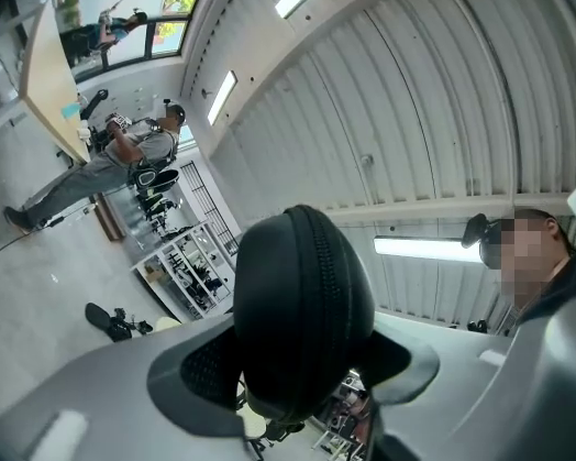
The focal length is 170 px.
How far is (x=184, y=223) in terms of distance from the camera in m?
8.768

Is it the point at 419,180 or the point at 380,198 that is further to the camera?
the point at 380,198

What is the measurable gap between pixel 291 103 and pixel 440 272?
274.4 centimetres

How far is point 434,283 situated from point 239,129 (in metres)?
3.927

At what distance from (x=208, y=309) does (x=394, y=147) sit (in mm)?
4943

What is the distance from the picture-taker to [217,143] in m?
3.134

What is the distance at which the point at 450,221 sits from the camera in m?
1.218

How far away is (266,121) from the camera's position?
2215mm

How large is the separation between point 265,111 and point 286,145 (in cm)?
61.4

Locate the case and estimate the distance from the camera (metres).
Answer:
[303, 307], 0.087 metres

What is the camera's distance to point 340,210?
2.087 metres

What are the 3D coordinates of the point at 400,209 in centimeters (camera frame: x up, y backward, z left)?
(20.6, -142.3, -110.0)

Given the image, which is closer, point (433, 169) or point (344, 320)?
point (344, 320)

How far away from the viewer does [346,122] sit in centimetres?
148.1

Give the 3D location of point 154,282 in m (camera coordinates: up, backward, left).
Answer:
(-1.087, -2.917, 2.830)

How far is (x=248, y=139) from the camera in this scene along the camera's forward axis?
271.4cm

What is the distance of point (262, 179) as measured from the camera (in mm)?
3108

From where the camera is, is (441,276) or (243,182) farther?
(243,182)
